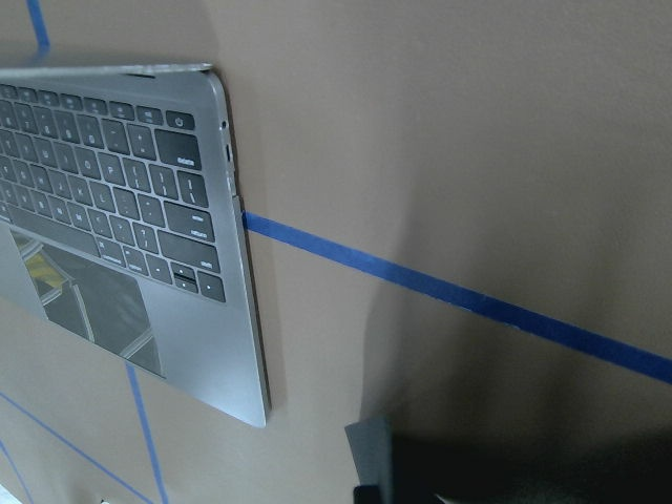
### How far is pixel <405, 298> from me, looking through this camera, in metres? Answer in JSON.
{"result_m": 0.205}

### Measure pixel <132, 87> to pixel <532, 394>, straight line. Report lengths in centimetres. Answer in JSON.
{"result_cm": 21.5}

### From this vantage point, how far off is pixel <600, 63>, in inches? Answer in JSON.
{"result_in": 5.2}

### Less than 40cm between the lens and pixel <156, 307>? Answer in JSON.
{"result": true}

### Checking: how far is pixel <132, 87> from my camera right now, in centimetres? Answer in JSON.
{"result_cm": 21.6}

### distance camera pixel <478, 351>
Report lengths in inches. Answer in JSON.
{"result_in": 7.8}

